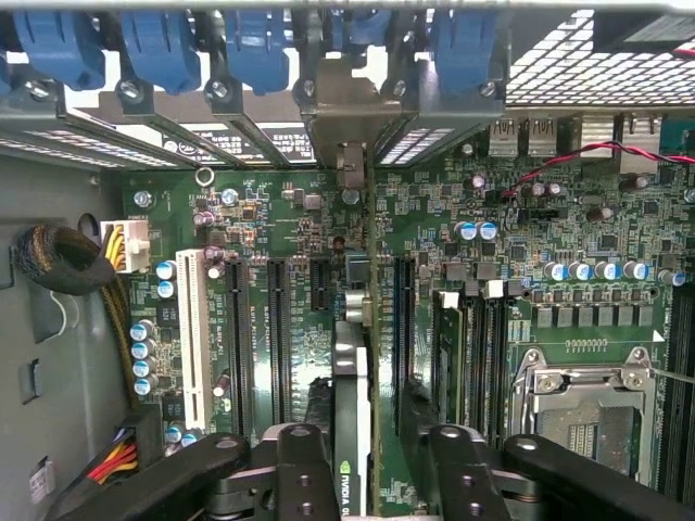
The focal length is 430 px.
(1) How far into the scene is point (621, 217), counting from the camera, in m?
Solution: About 0.212 metres.
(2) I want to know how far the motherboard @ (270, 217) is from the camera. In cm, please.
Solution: About 20.7 centimetres.
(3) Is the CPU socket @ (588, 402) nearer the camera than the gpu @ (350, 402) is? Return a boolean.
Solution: false
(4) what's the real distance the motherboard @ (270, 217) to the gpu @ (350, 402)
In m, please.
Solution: Around 0.107 metres.
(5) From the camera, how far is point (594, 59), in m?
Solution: I'd estimate 0.117 metres.
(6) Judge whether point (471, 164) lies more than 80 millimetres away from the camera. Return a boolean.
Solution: true
